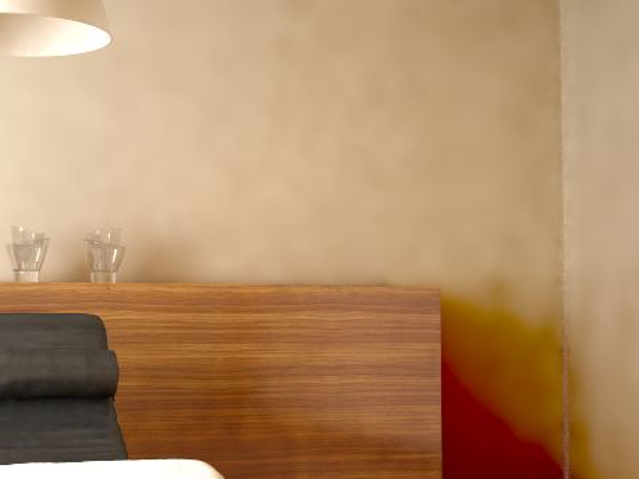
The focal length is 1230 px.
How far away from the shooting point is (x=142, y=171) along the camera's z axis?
15.1 feet

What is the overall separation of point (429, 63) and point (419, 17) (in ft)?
0.63

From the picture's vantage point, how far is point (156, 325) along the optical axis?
4148mm

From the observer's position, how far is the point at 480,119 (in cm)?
513

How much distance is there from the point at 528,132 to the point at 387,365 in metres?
1.33

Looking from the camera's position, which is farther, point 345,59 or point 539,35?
point 539,35

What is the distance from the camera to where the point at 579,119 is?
515 centimetres

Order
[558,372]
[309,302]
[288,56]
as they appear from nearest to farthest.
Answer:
[309,302]
[288,56]
[558,372]

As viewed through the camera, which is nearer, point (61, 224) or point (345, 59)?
point (61, 224)

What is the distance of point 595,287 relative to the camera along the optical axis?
16.5ft

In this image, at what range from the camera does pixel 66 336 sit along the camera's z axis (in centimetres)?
345

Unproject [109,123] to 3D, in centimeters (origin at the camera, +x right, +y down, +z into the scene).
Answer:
(-79, -44, 456)

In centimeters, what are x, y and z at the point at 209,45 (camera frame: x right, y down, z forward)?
(-43, -75, 472)

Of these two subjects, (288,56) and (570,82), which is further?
(570,82)

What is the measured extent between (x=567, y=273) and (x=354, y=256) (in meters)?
0.95

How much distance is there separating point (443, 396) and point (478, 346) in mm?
254

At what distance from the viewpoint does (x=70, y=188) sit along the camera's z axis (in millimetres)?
4500

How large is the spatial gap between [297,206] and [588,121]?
1254mm

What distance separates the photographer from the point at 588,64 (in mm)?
5095

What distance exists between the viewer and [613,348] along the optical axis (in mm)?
4907

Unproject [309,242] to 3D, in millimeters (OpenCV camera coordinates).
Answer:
(-41, 13, 4832)

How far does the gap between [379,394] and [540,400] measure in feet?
3.34

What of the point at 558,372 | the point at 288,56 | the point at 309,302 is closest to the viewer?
the point at 309,302
